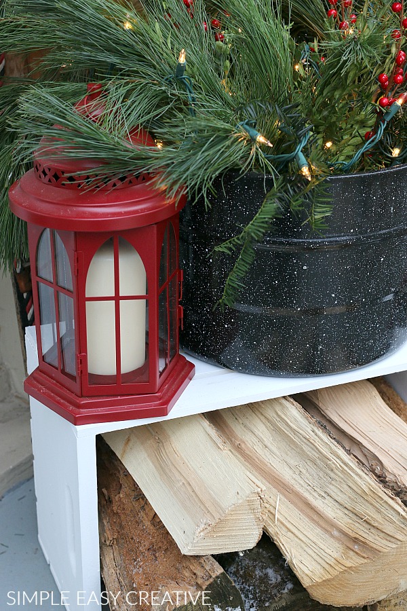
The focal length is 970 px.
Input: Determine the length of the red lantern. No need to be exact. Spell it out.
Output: Thirty-three centimetres.
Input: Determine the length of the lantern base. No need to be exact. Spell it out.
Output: Sixteen centimetres.
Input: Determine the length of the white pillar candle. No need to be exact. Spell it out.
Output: Fourteen centimetres.
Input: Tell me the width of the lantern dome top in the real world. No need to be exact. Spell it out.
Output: Seventeen centimetres.
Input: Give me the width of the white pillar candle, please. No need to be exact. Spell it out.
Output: Six centimetres.
